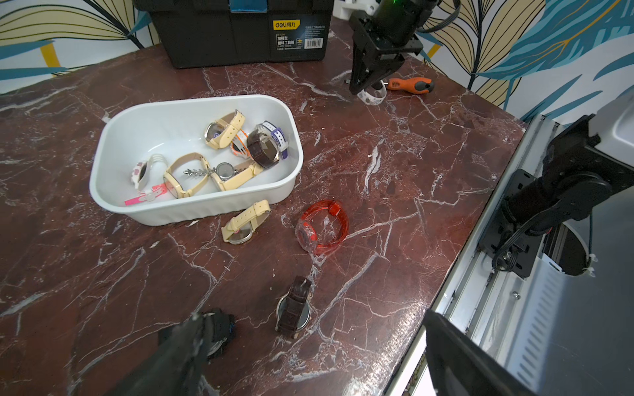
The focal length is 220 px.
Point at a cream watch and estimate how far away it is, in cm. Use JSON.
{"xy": [245, 223], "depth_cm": 27.8}
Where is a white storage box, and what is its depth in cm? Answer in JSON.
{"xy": [192, 210], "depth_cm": 27.9}
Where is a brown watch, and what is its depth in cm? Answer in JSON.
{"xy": [294, 306], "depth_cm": 21.4}
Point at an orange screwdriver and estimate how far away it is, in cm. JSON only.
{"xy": [411, 84], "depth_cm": 48.6}
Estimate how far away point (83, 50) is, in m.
0.439
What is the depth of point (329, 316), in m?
0.268
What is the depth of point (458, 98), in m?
0.517
